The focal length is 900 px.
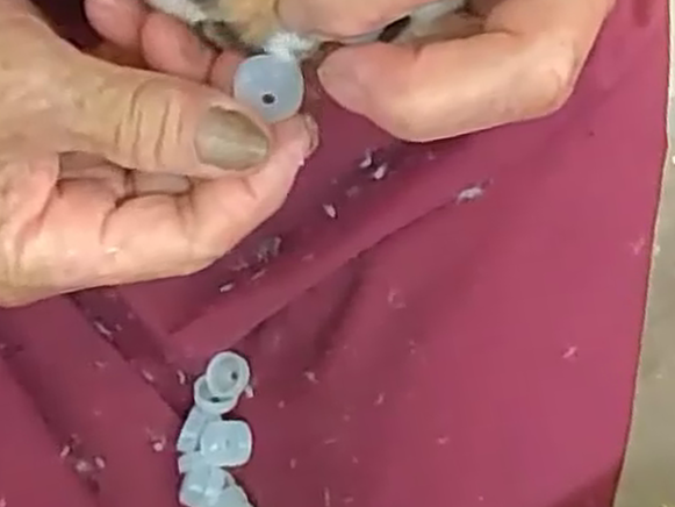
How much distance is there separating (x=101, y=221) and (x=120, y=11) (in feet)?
0.161

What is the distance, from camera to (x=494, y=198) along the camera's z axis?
0.996 ft

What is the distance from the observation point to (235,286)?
0.307 meters

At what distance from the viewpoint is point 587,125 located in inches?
12.24

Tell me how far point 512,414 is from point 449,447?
0.079 ft

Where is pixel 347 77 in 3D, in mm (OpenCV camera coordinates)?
(2, -37, 187)

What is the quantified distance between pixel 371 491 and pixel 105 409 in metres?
0.102

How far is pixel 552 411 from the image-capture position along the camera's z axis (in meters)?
0.298

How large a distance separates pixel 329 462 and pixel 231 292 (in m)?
0.066

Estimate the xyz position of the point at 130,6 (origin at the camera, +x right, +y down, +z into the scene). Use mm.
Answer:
(-48, -58, 212)

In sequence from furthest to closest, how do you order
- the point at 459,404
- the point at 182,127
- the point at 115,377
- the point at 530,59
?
the point at 115,377 → the point at 459,404 → the point at 182,127 → the point at 530,59

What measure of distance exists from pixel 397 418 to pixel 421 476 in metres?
0.020

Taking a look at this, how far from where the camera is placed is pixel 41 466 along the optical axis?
0.294 m

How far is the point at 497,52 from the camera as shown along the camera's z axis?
0.178 m

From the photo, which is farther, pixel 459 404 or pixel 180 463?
pixel 180 463

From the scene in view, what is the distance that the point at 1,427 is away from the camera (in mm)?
292

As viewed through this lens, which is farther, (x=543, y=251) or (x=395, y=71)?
(x=543, y=251)

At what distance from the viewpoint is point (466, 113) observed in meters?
0.179

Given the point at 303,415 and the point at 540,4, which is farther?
the point at 303,415

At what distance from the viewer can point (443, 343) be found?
0.970ft

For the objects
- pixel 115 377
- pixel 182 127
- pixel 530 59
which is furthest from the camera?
pixel 115 377

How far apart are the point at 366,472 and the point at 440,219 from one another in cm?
8.8

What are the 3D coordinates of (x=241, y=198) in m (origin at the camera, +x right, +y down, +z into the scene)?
(-0.023, -0.013, 0.219)
